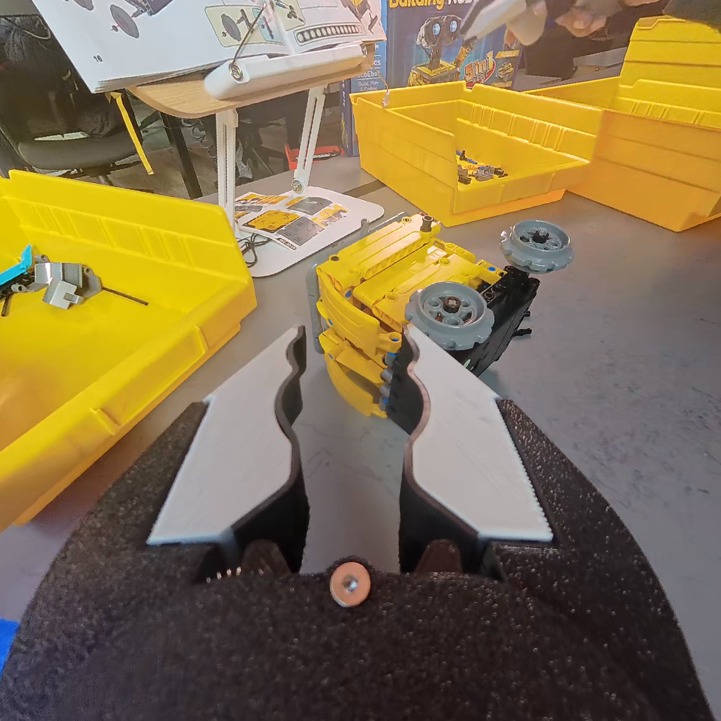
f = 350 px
lens-to-grey bench located at 617,443 distance - 22 cm.
the yellow bin located at 81,399 depth estimate - 19 cm.
lens-to-open instruction booklet located at 180,10 distance - 24 cm.
the point at 222,565 camera depth - 6 cm.
